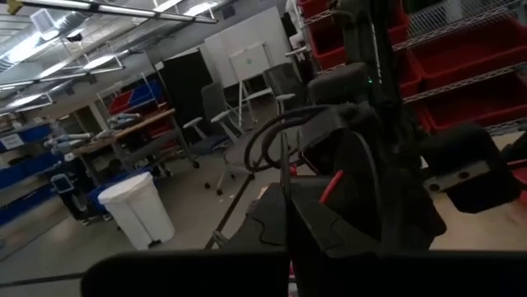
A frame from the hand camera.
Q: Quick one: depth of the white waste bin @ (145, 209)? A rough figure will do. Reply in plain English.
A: Its depth is about 7 feet.
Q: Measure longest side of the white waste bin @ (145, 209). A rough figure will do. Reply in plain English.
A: About 2 feet.
